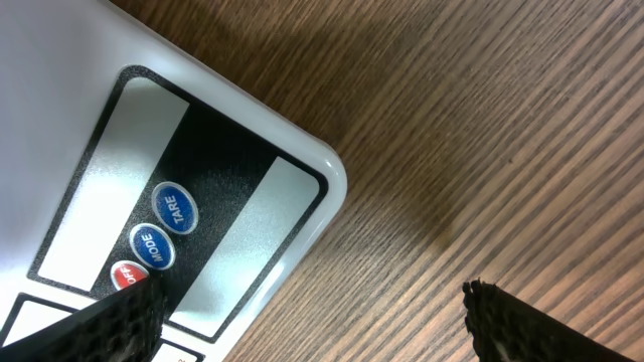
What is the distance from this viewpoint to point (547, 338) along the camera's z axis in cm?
6.6

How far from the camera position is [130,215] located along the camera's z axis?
0.277 ft

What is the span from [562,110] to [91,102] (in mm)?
126

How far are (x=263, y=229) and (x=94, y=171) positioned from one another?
0.044 metres

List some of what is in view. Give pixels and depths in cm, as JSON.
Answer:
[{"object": "scale", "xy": [226, 192], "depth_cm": 8.4}]

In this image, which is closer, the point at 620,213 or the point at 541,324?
the point at 541,324

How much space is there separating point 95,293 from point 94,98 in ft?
0.185

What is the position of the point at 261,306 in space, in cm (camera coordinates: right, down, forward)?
(-1.9, 3.8, 10.1)

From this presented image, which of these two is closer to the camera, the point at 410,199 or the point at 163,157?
the point at 163,157

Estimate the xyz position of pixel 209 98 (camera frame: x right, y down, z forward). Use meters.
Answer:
(-0.026, -0.020, 0.075)

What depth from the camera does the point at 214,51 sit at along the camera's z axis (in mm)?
91

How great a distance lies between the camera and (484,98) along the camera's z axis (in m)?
0.095

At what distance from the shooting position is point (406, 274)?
4.50 inches

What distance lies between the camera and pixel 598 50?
0.091 meters

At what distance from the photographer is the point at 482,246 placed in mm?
111

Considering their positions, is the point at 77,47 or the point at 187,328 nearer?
the point at 77,47

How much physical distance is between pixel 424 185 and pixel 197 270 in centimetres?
7.3

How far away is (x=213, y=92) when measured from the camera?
0.248ft
